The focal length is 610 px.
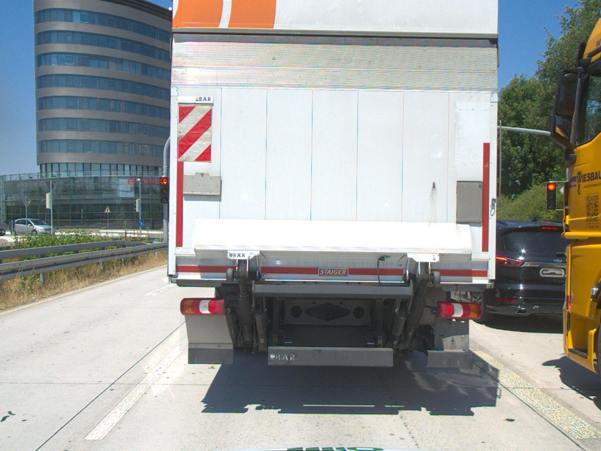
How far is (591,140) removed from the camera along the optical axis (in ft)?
18.5

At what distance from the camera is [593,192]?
17.9ft

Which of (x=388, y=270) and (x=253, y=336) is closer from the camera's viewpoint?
(x=388, y=270)

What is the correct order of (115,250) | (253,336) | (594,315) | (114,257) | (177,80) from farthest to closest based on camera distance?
1. (115,250)
2. (114,257)
3. (594,315)
4. (253,336)
5. (177,80)

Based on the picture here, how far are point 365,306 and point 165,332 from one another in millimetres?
3521

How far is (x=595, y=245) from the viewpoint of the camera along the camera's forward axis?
212 inches

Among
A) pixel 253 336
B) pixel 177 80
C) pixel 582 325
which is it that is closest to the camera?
pixel 177 80

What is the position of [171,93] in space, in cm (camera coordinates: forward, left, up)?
(453, 96, 94)

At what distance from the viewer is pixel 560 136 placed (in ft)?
18.7

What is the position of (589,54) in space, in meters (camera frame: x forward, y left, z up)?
(5.71, -2.73, 1.54)

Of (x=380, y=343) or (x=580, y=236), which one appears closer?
(x=380, y=343)

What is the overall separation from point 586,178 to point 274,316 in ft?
10.4

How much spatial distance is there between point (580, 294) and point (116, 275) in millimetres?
13684

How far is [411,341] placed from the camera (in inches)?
198

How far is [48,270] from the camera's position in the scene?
13441 mm

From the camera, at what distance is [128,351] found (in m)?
7.17

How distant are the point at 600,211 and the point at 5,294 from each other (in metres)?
10.2

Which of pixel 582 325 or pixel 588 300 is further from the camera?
pixel 582 325

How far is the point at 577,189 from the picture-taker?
5.87m

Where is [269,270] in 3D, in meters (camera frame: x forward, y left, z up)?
(4.67, 0.24, -0.33)

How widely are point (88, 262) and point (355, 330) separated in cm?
1219

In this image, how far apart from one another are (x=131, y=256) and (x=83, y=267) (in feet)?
6.45

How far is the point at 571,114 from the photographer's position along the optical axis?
562 cm
